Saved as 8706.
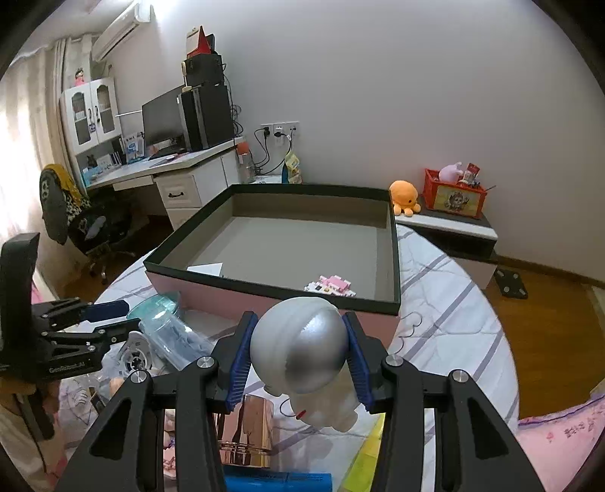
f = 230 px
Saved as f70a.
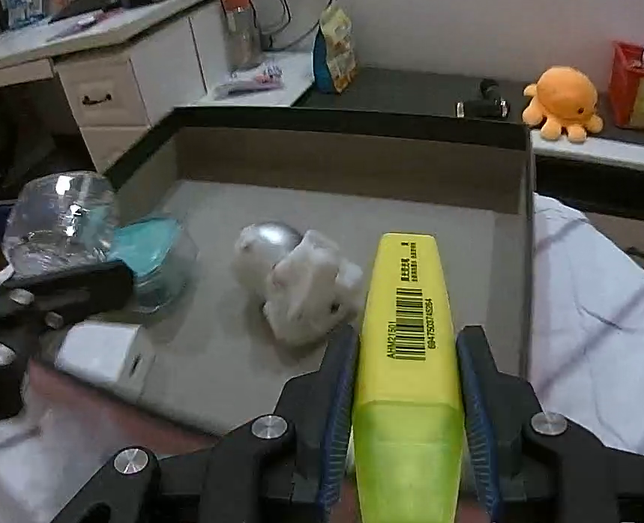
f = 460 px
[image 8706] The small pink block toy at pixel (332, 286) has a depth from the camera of 22.4 centimeters.
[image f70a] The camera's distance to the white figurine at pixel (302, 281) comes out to 21.3 centimeters.
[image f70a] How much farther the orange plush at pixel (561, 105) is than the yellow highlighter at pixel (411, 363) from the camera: 75.6 centimeters.
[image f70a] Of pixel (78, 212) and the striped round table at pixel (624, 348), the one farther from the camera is the striped round table at pixel (624, 348).
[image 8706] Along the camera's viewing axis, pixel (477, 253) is 90.5 centimeters out.
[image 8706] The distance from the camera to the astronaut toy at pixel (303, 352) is 8.2 centimeters.
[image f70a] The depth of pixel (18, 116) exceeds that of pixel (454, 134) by 159.6 centimeters.
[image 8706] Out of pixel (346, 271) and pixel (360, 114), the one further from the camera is pixel (360, 114).
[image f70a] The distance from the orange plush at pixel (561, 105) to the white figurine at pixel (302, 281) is 90.1 centimeters.
